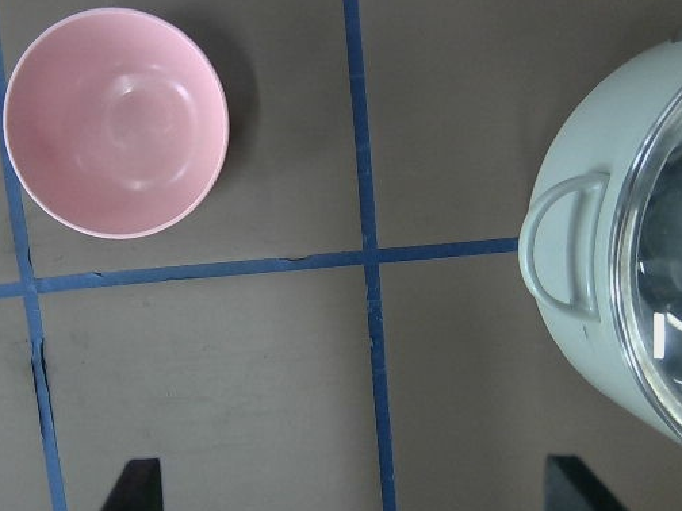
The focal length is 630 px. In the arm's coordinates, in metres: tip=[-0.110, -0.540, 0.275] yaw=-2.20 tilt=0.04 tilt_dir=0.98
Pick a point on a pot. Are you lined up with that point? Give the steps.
Pot: at (625, 234)
Going straight down, the gripper lands at: (334, 287)
Error right in the image ≈ 0.132 m
Error up in the image ≈ 0.048 m
Image right, in the arm's axes = (cos(yaw), sin(yaw)) = (cos(-2.20), sin(-2.20)) = (-0.589, -0.808)
Image up, in the arm's axes = (-sin(yaw), cos(yaw)) = (0.808, -0.589)
Move = error right × image right + error up × image up = 0.132 × (-0.589, -0.808) + 0.048 × (0.808, -0.589) = (-0.039, -0.135) m
Target = tip + move = (-0.110, -0.540) + (-0.039, -0.135) = (-0.149, -0.675) m
Length of the move = √((-0.039)² + (-0.135)²) = 0.141 m
Lined up (within 0.02 m)? 0.141 ≥ 0.02, so no
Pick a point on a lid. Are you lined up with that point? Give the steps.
Lid: at (670, 231)
Going straight down, the gripper lands at: (334, 287)
Error right in the image ≈ 0.203 m
Error up in the image ≈ 0.041 m
Image right, in the arm's axes = (cos(yaw), sin(yaw)) = (cos(-2.20), sin(-2.20)) = (-0.589, -0.808)
Image up, in the arm's axes = (-sin(yaw), cos(yaw)) = (0.808, -0.589)
Move = error right × image right + error up × image up = 0.203 × (-0.589, -0.808) + 0.041 × (0.808, -0.589) = (-0.086, -0.188) m
Target = tip + move = (-0.110, -0.540) + (-0.086, -0.188) = (-0.196, -0.728) m
Length of the move = √((-0.086)² + (-0.188)²) = 0.207 m
Lined up (within 0.02 m)? 0.207 ≥ 0.02, so no
